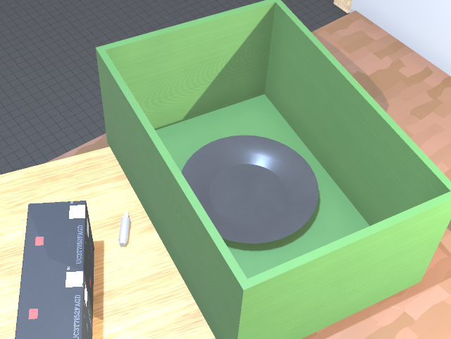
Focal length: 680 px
The range from the camera to the spot at pixel (177, 19) is 105.2 in.
The range from the camera to the spot at pixel (376, 324) is 31.4 in.
Between the spot at pixel (246, 99) and the plug at pixel (124, 229), the one more in the foreground is the plug at pixel (124, 229).
